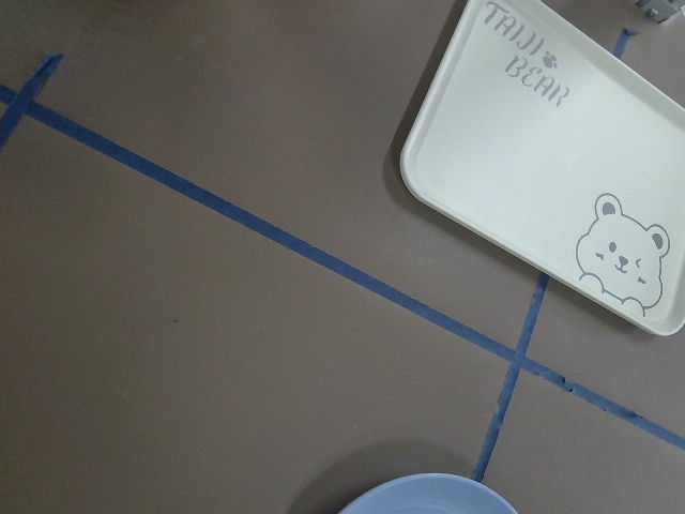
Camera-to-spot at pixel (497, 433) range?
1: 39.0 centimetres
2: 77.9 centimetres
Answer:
1
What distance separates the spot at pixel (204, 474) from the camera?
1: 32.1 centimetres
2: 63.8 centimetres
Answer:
1
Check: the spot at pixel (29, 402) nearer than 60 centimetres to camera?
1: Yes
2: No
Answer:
1
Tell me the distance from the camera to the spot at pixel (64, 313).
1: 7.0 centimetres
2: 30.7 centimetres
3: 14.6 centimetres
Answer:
2
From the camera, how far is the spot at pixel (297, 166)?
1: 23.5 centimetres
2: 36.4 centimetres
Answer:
2
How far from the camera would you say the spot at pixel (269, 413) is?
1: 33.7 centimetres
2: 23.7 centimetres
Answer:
1
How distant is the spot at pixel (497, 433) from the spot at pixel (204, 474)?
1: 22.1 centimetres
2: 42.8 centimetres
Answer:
1
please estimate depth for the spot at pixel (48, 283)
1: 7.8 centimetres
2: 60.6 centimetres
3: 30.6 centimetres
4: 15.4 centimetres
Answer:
3
